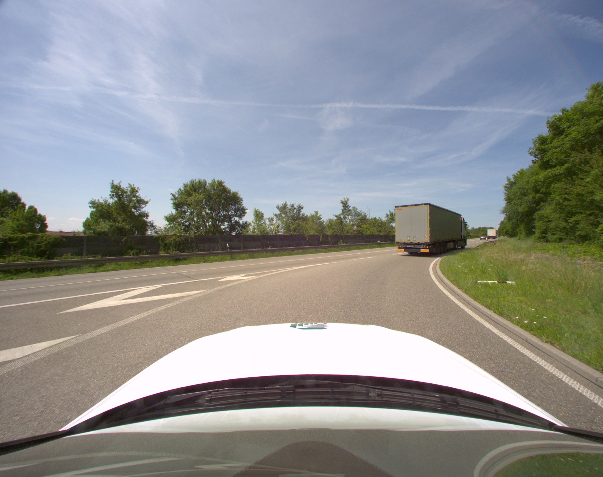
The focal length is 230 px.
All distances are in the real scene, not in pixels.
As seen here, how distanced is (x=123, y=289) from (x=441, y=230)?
20.9 meters

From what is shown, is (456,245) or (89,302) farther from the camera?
(456,245)

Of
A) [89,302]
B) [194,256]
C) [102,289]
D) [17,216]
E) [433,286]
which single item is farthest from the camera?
[17,216]

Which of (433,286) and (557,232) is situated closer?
(433,286)

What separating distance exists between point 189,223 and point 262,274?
23.9m

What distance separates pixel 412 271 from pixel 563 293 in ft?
15.4

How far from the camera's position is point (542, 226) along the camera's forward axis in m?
23.3

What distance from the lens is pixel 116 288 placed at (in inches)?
292

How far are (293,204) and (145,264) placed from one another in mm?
19092

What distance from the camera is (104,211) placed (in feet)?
79.7

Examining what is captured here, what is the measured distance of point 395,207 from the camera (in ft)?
58.6

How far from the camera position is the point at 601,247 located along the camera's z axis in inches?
487

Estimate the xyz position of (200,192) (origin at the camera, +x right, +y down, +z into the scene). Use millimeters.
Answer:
(-11628, -4886, 24845)

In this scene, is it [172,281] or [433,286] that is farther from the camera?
[172,281]

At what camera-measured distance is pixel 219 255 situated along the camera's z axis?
1729 centimetres

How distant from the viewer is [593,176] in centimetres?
1361

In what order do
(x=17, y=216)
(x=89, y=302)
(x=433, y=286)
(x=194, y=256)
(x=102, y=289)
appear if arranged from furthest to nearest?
1. (x=17, y=216)
2. (x=194, y=256)
3. (x=102, y=289)
4. (x=433, y=286)
5. (x=89, y=302)

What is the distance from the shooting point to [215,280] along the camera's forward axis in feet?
27.8

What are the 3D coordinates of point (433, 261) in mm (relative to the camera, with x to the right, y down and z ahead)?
(7891, 1474, 13973)

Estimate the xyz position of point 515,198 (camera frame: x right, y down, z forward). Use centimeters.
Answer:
(3117, -572, 3351)

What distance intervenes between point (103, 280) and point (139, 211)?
777 inches

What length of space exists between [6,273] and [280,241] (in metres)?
17.0

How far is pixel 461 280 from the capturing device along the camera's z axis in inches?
292
